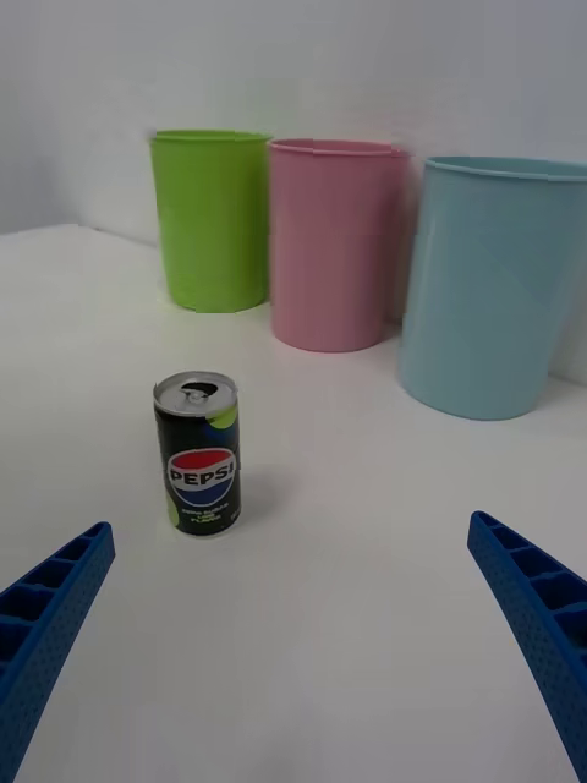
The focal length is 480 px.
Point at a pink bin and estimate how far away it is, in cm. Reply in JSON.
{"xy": [333, 224], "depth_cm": 50.5}
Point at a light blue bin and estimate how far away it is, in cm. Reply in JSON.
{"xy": [495, 267], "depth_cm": 39.6}
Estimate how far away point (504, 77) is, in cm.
48.5
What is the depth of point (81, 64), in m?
0.868
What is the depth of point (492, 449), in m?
0.429
